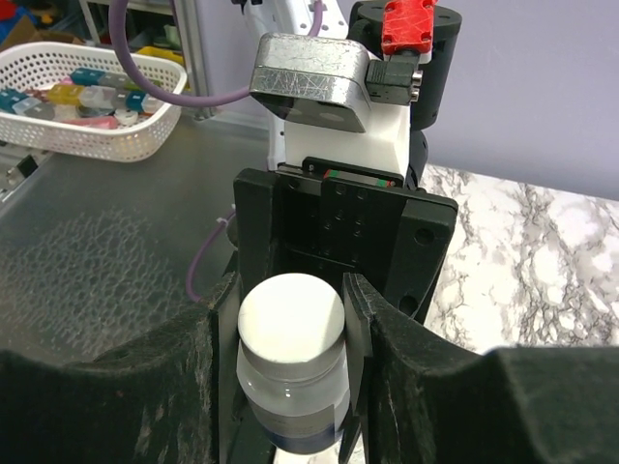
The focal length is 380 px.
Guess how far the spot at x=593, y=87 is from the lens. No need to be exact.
61 cm

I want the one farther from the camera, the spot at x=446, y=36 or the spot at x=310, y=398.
the spot at x=446, y=36

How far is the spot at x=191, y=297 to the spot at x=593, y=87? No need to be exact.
70 cm

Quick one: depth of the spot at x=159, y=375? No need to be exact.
6 cm

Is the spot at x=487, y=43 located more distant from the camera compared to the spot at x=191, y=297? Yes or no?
yes

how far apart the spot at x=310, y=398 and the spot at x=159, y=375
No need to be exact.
9 cm

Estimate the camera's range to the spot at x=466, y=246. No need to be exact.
61 cm

